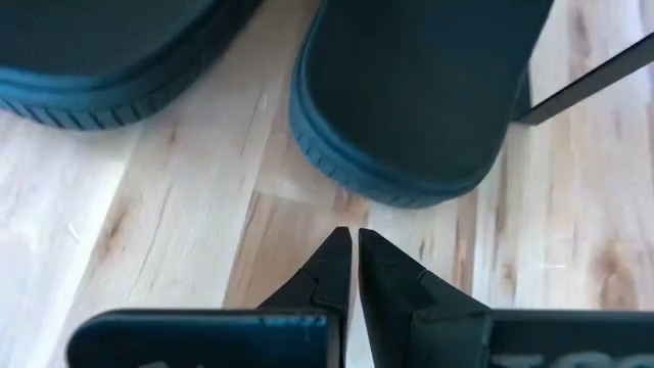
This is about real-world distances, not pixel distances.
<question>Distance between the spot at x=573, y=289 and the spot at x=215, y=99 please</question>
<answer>They're about 15.9 cm apart.</answer>
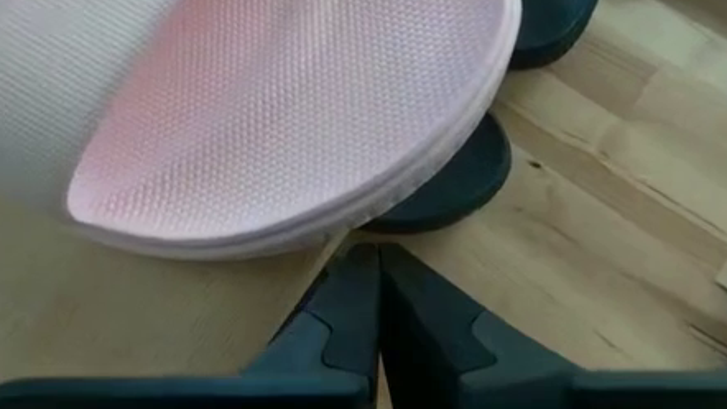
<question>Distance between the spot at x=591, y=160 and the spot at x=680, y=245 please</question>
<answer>They're about 5.7 cm apart.</answer>
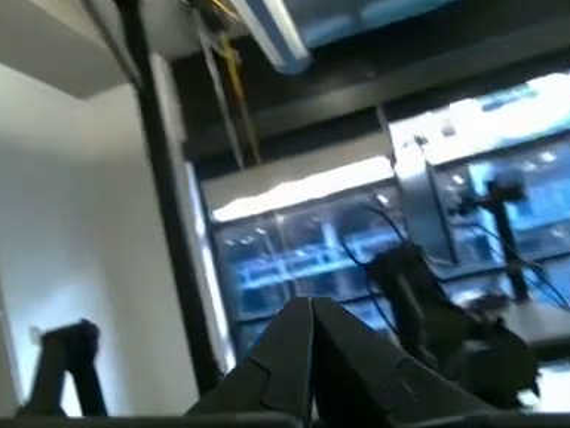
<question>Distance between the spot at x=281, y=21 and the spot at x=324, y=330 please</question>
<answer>They're about 238.1 cm apart.</answer>
